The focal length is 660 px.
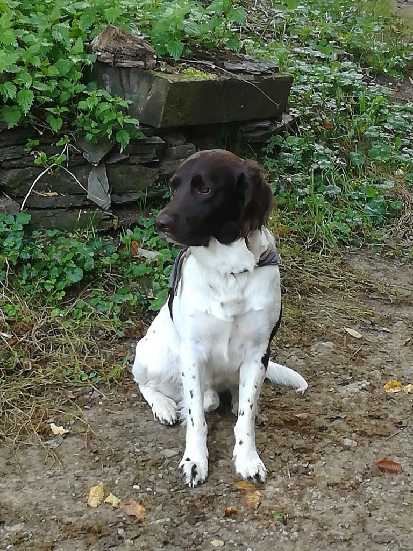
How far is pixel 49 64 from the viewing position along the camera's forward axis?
13.0ft

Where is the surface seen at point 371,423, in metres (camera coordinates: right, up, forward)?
(0.78, -0.70, 3.12)

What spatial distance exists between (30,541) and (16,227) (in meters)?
1.96

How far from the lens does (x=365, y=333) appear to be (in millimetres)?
3939

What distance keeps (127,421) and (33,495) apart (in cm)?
62

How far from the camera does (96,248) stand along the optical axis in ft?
13.0

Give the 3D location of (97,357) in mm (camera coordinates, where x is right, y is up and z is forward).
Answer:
(-584, -437, 3529)

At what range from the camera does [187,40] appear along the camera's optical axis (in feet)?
15.4

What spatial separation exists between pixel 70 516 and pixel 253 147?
3214mm

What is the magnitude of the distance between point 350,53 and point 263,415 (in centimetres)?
512

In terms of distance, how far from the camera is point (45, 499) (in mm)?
2580

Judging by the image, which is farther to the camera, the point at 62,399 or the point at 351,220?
the point at 351,220

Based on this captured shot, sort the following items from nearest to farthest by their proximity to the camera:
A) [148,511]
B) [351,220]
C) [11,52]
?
[148,511] → [11,52] → [351,220]

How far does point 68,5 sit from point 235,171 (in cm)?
240

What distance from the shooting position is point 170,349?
301 centimetres

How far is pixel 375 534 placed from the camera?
7.95ft

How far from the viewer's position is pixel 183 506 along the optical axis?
256 centimetres

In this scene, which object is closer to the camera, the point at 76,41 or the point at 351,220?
the point at 76,41

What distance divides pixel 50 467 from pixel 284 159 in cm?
312

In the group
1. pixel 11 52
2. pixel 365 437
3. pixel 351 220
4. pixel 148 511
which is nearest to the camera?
pixel 148 511

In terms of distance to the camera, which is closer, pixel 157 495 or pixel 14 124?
pixel 157 495

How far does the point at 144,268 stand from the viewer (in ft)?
13.0

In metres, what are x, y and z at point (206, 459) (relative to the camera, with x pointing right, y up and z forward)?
(0.00, -0.76, 2.74)
